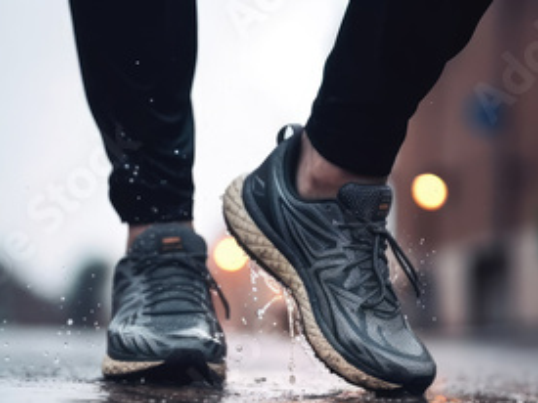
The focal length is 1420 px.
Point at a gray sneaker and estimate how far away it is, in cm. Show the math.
Pixel: (333, 270)
Edge pixels: (263, 163), (415, 392)
Apparent span = √((415 − 263)² + (392 − 163)²) = 275 px
Real span ≈ 24.0 cm
Distance = focal length × real span / apparent span = 1420 × 24.0 / 275 = 123.9 cm
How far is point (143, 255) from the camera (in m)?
1.341
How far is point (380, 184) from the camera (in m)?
1.232
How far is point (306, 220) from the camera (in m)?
1.262
